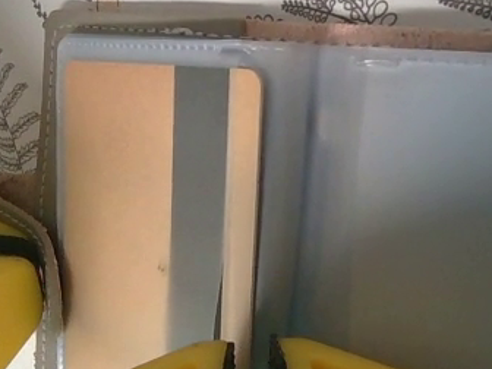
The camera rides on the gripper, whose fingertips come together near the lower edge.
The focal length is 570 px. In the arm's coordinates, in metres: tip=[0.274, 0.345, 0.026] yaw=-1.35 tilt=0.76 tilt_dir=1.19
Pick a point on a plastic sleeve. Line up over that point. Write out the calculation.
Plastic sleeve: pixel (476, 221)
Going straight down, the gripper lands at: (257, 363)
Gap right in the image ~ 0.034 m
Gap up in the image ~ 0.026 m
Image right, in the arm's axes = (cos(yaw), sin(yaw)) = (cos(-1.35), sin(-1.35)) = (0.219, -0.976)
Image up, in the arm's axes = (-sin(yaw), cos(yaw)) = (0.976, 0.219)
Move = gap right * image right + gap up * image up = 0.034 * (0.219, -0.976) + 0.026 * (0.976, 0.219) = (0.033, -0.027) m
New position = tip + move = (0.274, 0.345) + (0.033, -0.027) = (0.307, 0.318) m
Length of the move = sqrt(0.033**2 + (-0.027)**2) = 0.043 m
Already lined up (within 0.02 m)? 0.043 >= 0.02, so no
